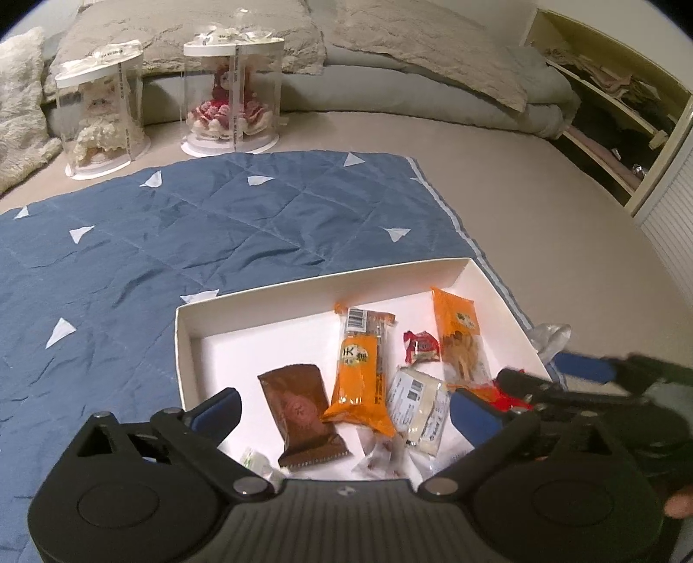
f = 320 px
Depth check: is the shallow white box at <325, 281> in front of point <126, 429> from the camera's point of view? No.
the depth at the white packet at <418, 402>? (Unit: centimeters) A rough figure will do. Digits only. 28
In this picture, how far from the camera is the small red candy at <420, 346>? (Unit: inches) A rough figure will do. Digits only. 12
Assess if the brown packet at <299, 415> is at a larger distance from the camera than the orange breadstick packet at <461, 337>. No.
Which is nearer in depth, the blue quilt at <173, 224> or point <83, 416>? point <83, 416>
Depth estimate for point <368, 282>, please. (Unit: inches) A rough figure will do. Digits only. 13
